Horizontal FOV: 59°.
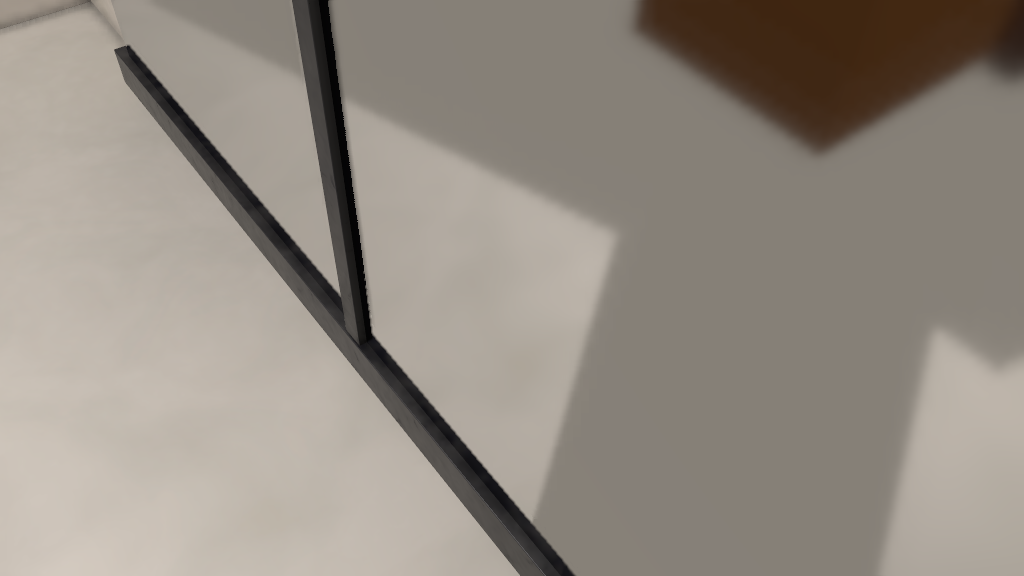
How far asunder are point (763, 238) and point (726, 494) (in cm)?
31.9

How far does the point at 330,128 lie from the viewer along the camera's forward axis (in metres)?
1.303

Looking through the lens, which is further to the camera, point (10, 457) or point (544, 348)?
point (10, 457)

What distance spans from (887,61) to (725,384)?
35.6 cm

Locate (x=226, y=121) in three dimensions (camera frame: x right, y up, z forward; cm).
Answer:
(-56.4, 32.9, 178.6)

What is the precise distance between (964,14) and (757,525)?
541mm

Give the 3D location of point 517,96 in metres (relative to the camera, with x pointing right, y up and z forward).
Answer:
(0.005, 0.185, 0.874)

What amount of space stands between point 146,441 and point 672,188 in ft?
4.413

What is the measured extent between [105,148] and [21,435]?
855 mm

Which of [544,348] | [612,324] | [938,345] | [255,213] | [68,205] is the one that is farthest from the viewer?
[68,205]

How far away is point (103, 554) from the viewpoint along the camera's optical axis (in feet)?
5.182

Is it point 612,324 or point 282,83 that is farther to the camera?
point 282,83

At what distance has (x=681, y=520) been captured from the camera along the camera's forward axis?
992 mm

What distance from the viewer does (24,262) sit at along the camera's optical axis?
202.9 centimetres

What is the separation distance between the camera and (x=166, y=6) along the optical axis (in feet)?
5.787

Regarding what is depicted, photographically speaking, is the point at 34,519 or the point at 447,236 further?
the point at 34,519

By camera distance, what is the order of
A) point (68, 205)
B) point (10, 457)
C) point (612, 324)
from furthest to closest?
point (68, 205)
point (10, 457)
point (612, 324)

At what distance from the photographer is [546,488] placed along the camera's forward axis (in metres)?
1.276

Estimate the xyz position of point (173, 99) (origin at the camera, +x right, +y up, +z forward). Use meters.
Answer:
(-0.777, 0.432, 2.076)

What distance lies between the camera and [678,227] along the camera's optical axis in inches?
29.99

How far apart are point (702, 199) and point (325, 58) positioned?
68.5 cm

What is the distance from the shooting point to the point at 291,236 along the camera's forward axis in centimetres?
177.8

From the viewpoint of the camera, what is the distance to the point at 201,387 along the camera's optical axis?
182.0 cm
